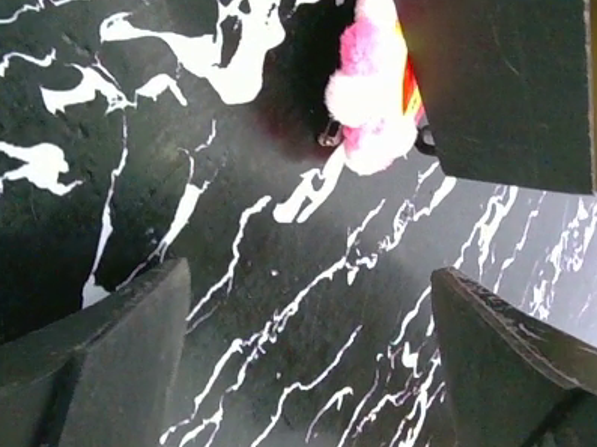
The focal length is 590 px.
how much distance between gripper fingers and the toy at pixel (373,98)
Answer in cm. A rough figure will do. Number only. 5
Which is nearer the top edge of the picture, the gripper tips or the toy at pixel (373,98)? the toy at pixel (373,98)
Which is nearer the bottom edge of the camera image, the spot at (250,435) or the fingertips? the spot at (250,435)
